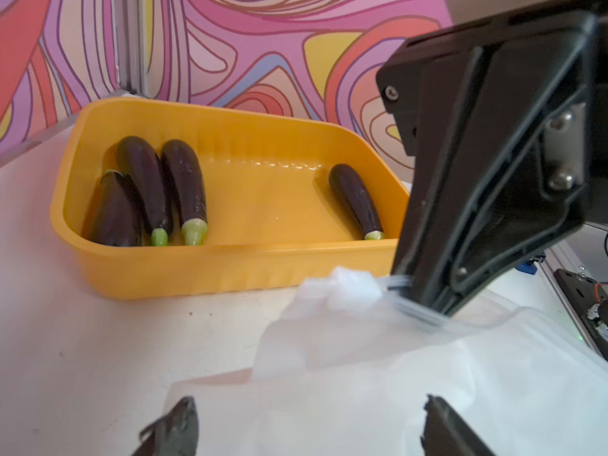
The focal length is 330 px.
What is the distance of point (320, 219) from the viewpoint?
43.9 cm

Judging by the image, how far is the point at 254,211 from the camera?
0.415m

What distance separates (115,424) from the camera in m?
0.220

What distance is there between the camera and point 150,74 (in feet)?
2.018

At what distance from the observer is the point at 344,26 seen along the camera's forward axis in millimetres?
528

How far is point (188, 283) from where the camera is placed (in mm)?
290

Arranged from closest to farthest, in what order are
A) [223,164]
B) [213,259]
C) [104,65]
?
[213,259], [223,164], [104,65]

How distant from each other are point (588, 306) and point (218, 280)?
0.483 meters

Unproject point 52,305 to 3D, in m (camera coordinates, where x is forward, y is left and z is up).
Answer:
(0.267, 0.199, -0.057)

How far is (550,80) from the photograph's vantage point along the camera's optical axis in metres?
0.094

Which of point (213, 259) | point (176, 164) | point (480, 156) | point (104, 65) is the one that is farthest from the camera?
point (104, 65)

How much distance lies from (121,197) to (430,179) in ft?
1.011

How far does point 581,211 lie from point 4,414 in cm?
32.3

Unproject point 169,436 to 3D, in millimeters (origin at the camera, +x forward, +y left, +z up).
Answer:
(78, 31, -45)

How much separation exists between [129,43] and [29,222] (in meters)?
0.386

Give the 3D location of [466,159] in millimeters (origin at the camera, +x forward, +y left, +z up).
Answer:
(103, -51, 20)

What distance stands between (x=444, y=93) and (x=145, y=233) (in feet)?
0.980

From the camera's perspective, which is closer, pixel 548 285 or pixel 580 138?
pixel 580 138

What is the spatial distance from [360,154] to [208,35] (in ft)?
1.077

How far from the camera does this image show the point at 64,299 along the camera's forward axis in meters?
0.273

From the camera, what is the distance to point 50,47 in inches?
17.20

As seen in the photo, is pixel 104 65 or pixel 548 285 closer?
pixel 548 285

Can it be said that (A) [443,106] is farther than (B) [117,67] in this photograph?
No
